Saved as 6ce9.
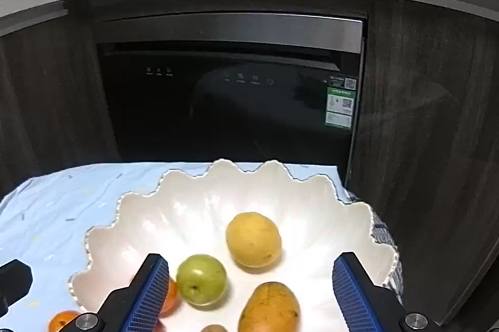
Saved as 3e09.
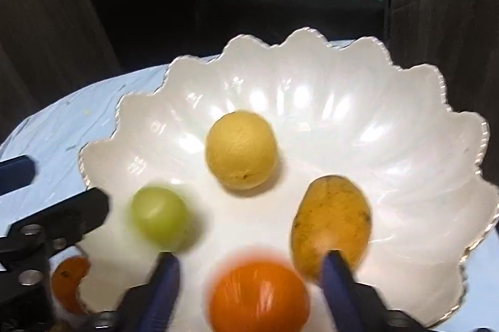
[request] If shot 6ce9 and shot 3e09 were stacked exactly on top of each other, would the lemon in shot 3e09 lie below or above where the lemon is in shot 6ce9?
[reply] Above.
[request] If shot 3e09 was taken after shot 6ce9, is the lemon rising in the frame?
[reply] Yes.
